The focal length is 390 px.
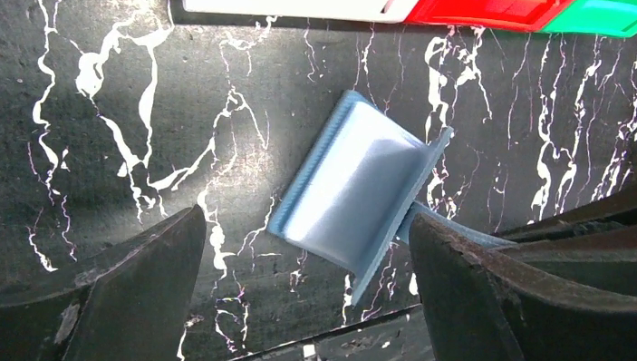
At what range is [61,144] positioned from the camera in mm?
185

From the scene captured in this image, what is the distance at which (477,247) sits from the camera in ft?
0.353

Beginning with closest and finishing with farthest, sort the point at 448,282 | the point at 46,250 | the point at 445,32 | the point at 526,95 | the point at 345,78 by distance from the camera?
the point at 448,282 → the point at 46,250 → the point at 345,78 → the point at 445,32 → the point at 526,95

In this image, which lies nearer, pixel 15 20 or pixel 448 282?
pixel 448 282

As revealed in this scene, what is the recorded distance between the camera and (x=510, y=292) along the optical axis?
7.7cm

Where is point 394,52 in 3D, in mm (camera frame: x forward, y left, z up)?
(260, -51, 86)

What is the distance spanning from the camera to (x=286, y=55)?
8.90 inches

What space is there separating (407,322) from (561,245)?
214mm

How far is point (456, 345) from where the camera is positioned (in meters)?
0.103

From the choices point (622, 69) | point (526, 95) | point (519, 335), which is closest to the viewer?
point (519, 335)

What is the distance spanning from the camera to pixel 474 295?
0.092 meters

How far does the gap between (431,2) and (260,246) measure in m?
0.174

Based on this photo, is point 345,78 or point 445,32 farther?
point 445,32

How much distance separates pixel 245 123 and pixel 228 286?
0.337 ft

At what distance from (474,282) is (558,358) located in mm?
31

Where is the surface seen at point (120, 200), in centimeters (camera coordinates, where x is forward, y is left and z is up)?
(20.4, 10.5, -1.1)

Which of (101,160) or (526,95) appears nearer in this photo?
(101,160)

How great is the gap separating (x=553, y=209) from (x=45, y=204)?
424 mm

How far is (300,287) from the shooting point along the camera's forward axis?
0.274 metres

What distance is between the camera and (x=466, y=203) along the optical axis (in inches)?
13.07

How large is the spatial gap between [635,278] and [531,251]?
0.032m

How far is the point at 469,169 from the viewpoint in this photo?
324mm

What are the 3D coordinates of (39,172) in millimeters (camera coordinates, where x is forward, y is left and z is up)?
(183, 134, 4)
